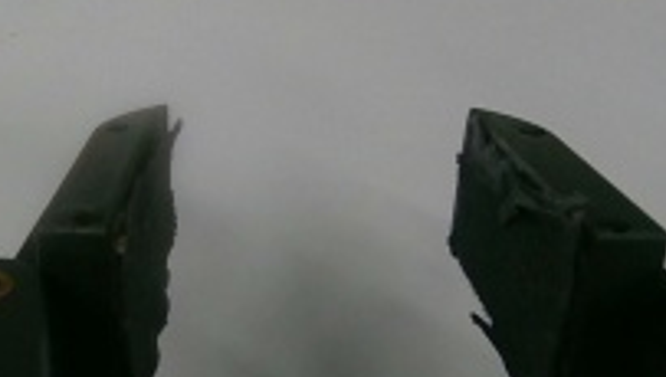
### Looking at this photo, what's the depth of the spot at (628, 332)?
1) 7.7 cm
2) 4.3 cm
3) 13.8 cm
1

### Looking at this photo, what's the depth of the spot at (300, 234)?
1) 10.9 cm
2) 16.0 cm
2

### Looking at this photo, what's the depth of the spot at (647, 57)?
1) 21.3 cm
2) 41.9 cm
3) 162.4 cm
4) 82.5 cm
1

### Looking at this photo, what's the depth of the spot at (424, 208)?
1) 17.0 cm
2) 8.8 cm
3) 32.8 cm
1

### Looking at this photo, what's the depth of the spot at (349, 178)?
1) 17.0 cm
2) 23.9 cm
1

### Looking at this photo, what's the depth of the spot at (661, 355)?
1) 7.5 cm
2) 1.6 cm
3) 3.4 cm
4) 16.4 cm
1

